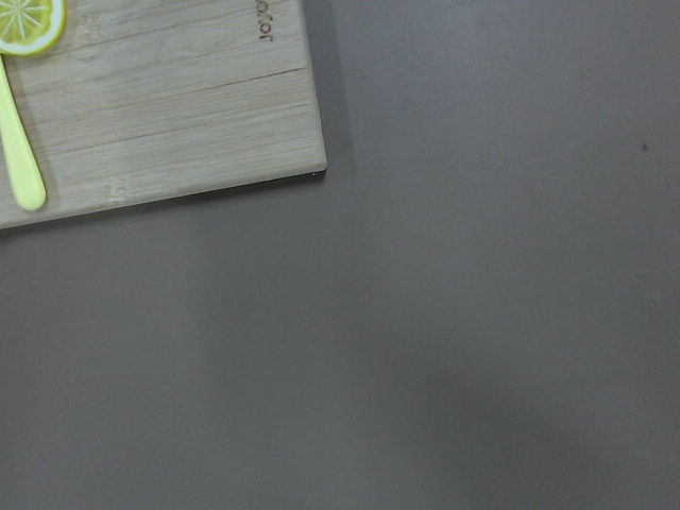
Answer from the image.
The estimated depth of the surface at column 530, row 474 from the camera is 12.6in.
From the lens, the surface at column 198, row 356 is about 13.6in away.
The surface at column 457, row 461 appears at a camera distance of 12.9in.
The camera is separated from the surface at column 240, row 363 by 13.5in.
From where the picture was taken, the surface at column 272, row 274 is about 13.2in away.
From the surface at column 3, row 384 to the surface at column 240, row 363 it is 7.3in.
